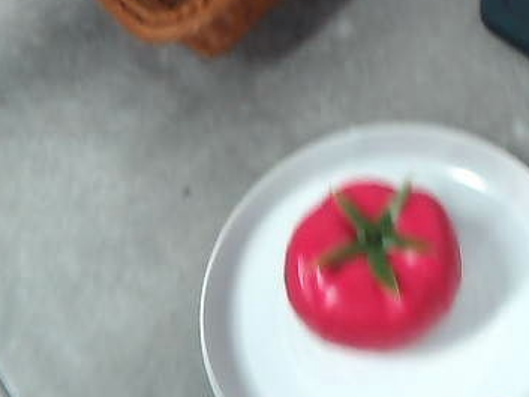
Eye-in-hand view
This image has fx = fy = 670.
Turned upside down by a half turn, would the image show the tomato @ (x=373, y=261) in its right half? No
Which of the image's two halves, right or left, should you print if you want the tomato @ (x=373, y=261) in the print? Right
